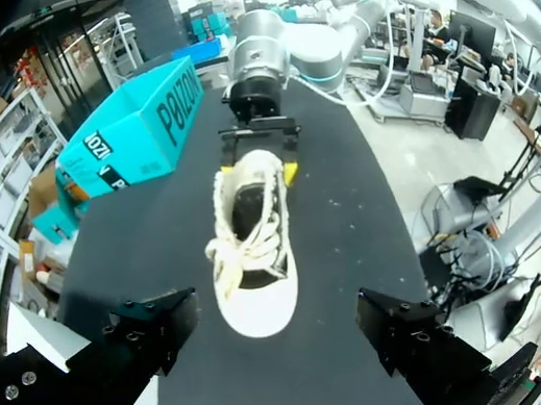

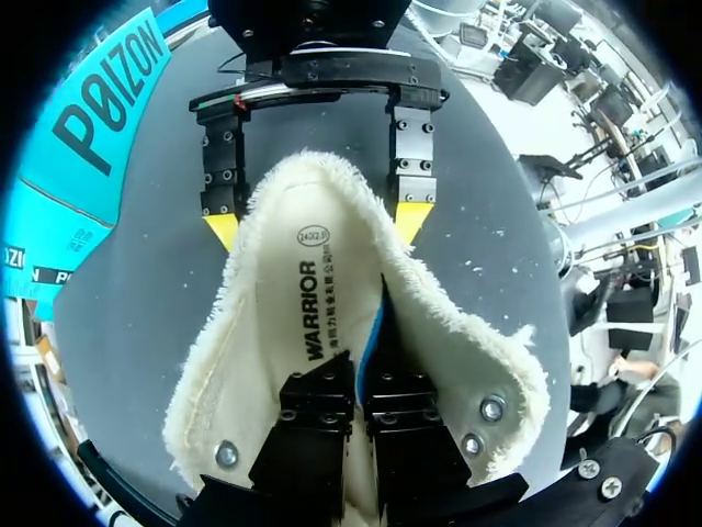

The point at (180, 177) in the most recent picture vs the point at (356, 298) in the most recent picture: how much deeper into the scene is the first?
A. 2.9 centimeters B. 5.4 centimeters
A.
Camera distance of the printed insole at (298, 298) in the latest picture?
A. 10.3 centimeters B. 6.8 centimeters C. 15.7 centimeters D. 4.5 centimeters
A.
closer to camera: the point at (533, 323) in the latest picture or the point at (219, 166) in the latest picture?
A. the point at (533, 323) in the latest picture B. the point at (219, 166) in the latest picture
B.
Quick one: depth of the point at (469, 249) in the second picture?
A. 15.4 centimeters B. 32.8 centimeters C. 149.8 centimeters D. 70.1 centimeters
A.
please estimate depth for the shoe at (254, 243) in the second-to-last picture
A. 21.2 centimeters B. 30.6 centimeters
A.
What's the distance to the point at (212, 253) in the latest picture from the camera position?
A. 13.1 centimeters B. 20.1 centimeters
A.
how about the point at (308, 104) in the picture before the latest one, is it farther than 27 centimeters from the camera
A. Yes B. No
A.
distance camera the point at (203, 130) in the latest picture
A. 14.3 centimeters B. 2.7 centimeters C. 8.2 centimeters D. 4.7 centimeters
A.
